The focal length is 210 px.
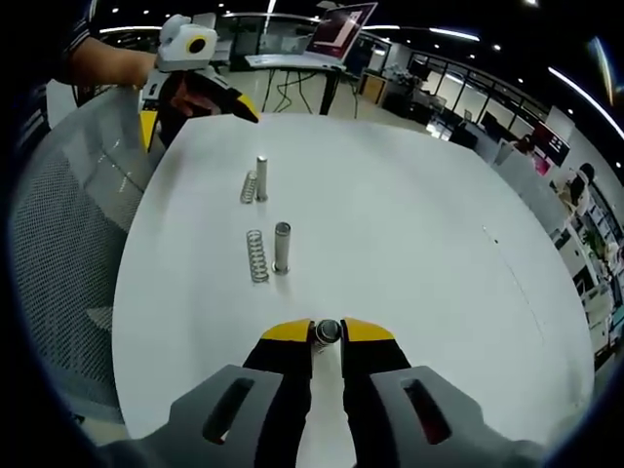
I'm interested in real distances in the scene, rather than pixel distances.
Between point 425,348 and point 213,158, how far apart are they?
1.287 ft

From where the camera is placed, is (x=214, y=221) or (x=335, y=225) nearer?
(x=214, y=221)

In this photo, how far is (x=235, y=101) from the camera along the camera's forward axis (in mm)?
224

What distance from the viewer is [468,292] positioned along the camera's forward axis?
0.21m

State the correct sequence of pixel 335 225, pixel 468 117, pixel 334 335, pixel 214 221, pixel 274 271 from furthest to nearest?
pixel 468 117 > pixel 335 225 > pixel 214 221 > pixel 274 271 > pixel 334 335

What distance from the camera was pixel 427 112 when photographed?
145.27 inches

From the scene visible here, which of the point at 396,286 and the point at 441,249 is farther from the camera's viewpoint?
the point at 441,249

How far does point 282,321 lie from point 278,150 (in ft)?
0.95

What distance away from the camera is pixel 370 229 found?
0.25 m

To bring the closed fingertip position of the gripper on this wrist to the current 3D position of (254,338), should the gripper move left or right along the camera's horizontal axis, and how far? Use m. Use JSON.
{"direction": "left", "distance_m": 0.056}

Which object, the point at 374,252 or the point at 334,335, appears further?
the point at 374,252

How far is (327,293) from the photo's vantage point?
184 mm

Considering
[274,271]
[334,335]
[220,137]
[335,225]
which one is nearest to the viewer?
[334,335]

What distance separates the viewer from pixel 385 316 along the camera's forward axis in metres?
0.18

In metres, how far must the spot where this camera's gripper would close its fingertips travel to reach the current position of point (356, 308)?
0.06

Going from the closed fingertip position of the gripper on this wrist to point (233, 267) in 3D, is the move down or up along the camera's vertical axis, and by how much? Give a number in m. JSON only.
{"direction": "up", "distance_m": 0.028}

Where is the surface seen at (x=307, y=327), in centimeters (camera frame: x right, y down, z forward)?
(-0.6, 4.8, 9.7)

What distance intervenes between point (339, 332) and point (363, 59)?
5694 mm

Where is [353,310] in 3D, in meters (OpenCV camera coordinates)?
(0.031, 0.072, 0.177)

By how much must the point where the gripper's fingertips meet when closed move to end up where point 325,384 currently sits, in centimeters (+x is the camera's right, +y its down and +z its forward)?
(0.0, 5.7, 0.3)

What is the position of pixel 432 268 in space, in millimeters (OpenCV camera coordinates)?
(141, 46, 228)

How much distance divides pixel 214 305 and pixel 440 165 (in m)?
0.59

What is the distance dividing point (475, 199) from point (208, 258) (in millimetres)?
560

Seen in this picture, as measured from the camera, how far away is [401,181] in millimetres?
355

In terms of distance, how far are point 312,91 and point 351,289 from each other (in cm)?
407.8

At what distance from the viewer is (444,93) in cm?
352.3

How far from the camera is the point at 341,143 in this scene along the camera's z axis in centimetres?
41.2
